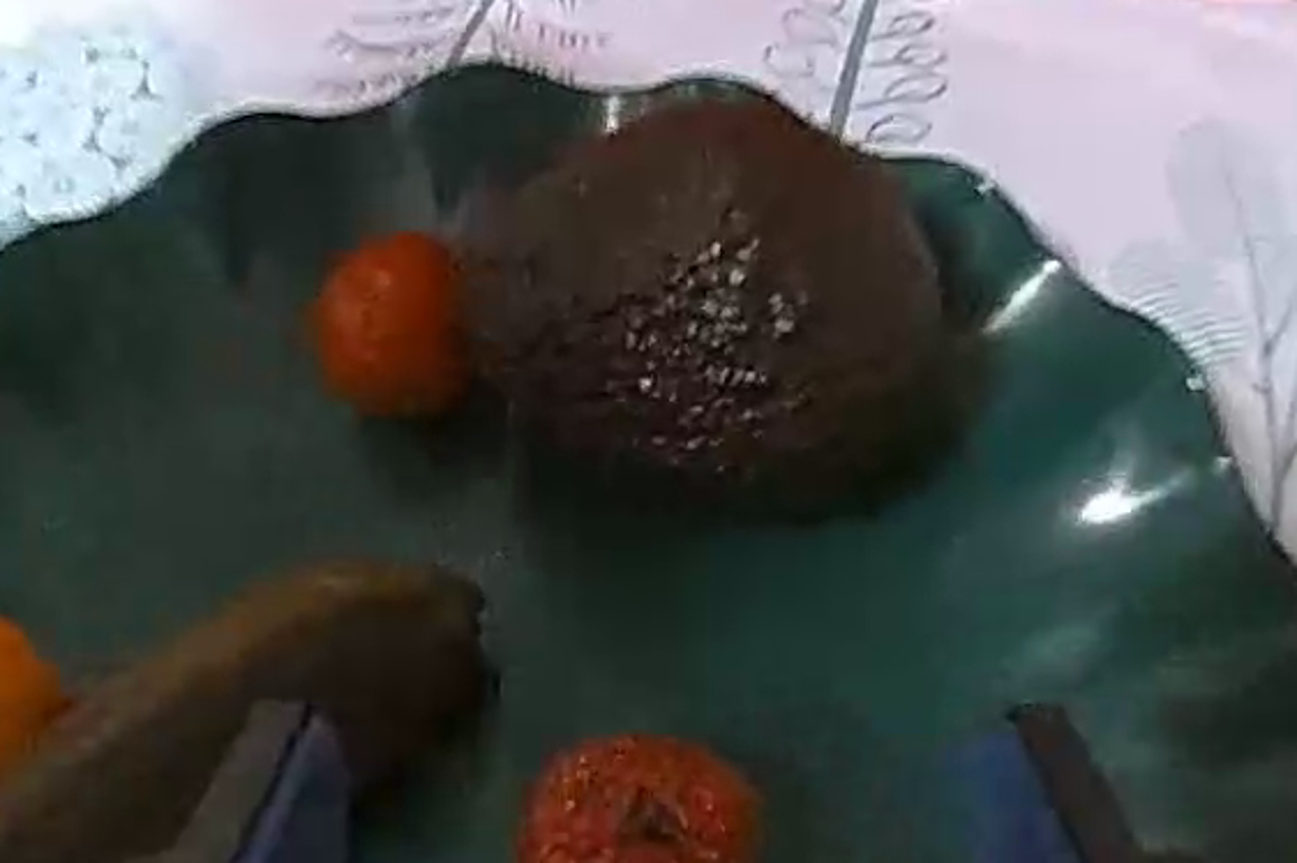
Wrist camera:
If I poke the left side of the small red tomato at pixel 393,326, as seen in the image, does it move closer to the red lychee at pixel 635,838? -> yes
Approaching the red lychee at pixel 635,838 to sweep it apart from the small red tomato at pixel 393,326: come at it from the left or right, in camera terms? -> left
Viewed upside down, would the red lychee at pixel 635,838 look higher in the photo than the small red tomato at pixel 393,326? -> yes
